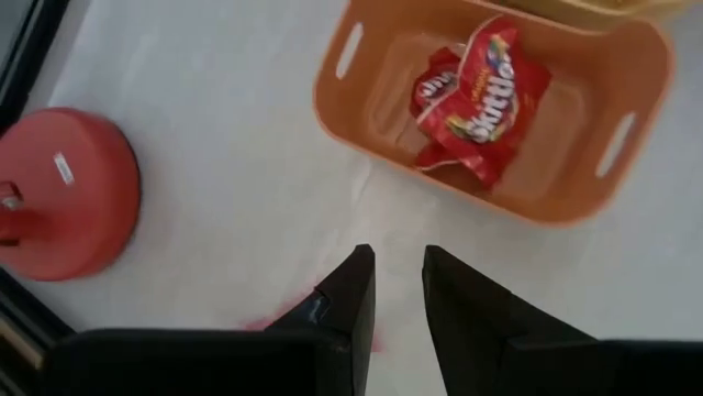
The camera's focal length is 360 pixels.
(1) From where this photo was taken, how far away is the orange tray located at x=378, y=105 (mm)?
Solution: around 240 mm
(2) What distance separates the surface at x=529, y=231 from the camera (mm)?
Solution: around 217 mm
(3) What is the distance between the camera and the surface at x=325, y=61 (mm)?
Solution: around 193 mm
(4) Tell me how far it is between the orange tray located at x=378, y=105 and the surface at x=542, y=217. Measure in mm.
Solution: around 124 mm
(5) Roughly how far is the surface at x=223, y=295 from the surface at x=325, y=61 in the actual scene (mm)?
Solution: around 187 mm
